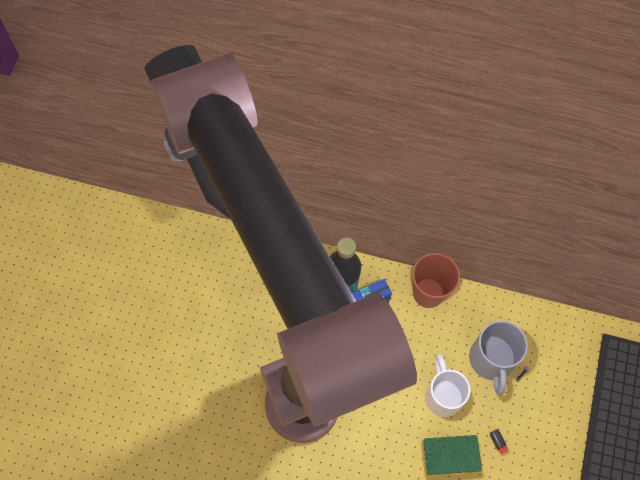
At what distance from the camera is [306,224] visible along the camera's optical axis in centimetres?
98.6

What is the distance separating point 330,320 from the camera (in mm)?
874

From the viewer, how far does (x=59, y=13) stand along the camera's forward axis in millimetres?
2823

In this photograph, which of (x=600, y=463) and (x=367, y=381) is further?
(x=600, y=463)

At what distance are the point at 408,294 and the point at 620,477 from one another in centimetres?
48.1

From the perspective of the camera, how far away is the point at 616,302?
2519 millimetres

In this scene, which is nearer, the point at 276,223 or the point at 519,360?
the point at 276,223

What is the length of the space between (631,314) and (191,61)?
1.608m

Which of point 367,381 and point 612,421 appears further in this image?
point 612,421

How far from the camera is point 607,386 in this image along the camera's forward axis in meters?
1.600

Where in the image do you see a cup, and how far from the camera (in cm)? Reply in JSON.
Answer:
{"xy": [434, 279], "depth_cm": 167.5}

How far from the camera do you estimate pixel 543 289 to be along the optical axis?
2.528m

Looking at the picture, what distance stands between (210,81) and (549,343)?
85.2cm

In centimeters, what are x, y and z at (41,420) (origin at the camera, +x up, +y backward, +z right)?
(-31.4, -157.0, -48.4)

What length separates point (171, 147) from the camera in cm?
127.4

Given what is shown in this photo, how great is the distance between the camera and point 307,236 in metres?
0.965

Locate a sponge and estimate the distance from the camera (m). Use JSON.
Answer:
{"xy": [451, 455], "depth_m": 1.533}

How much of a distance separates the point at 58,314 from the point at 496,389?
31.32 inches

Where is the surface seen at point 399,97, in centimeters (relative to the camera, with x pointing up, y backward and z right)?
(43.3, -274.3, 24.1)
